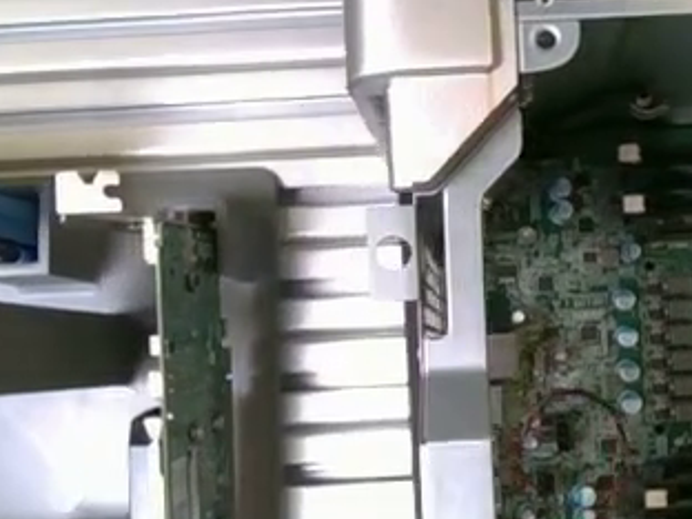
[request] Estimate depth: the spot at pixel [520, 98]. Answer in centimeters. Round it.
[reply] From the lens, the spot at pixel [520, 98] is about 22 cm away.
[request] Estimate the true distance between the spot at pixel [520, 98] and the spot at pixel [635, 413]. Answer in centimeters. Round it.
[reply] Measured point to point, the spot at pixel [520, 98] and the spot at pixel [635, 413] are 17 cm apart.
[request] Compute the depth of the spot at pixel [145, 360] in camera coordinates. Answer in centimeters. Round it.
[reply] The estimated depth of the spot at pixel [145, 360] from the camera is 39 cm.
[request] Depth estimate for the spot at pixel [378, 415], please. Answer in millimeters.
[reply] Looking through the camera, the spot at pixel [378, 415] is about 375 mm away.
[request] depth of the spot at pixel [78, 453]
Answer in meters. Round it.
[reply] Relative to the camera, the spot at pixel [78, 453] sits at a depth of 0.39 m.
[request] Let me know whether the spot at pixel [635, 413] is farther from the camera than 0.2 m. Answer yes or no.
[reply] yes
